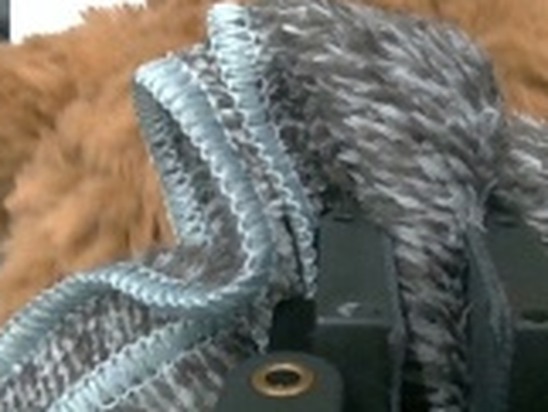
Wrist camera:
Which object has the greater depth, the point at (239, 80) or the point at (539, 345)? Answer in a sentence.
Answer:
For the point at (239, 80) versus the point at (539, 345), the deeper object is the point at (239, 80).
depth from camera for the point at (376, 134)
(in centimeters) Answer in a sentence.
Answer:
The distance from the camera to the point at (376, 134) is 10.6 cm.
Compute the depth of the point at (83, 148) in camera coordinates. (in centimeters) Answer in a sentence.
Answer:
The photo places the point at (83, 148) at a depth of 14.5 cm.
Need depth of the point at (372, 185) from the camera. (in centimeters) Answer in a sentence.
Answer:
The distance between the lens and the point at (372, 185) is 10.2 cm.
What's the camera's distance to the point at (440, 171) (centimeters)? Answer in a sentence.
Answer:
The photo places the point at (440, 171) at a depth of 10.3 cm.
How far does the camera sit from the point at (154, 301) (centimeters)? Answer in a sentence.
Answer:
The range from the camera to the point at (154, 301) is 10.0 cm.
